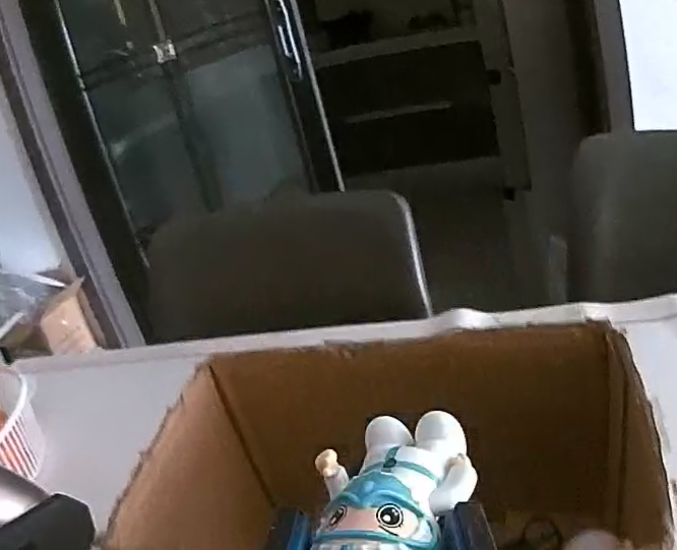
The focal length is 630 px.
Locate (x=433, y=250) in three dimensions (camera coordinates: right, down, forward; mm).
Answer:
(379, -100, 2495)

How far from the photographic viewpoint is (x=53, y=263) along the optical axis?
182.5cm

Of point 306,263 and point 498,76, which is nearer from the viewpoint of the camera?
point 306,263

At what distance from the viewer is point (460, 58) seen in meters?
3.072

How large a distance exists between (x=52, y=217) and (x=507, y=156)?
132.4cm

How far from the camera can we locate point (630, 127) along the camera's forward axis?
126.4cm

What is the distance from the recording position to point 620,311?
0.569m

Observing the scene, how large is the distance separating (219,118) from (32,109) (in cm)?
56.7

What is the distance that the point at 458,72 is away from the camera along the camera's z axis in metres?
3.106

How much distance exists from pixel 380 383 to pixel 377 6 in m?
3.252

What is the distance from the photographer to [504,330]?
0.315 m

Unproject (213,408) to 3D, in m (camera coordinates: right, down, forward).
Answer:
(-0.074, 0.078, 0.361)

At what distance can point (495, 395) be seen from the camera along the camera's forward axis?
33.0cm

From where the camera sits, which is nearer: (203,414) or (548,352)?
(548,352)

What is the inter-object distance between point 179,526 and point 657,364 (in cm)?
40.8

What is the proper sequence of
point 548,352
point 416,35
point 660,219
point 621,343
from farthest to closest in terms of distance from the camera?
point 416,35 → point 660,219 → point 548,352 → point 621,343

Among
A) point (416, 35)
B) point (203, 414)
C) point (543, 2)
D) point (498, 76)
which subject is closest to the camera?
point (203, 414)

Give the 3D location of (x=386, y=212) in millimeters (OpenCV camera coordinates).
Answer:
(53, -69, 691)

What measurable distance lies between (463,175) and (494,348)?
3.007 m

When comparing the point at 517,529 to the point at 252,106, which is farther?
the point at 252,106

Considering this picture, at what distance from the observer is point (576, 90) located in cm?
147.5

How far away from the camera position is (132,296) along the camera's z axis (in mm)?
1936

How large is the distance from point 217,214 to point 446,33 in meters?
2.642
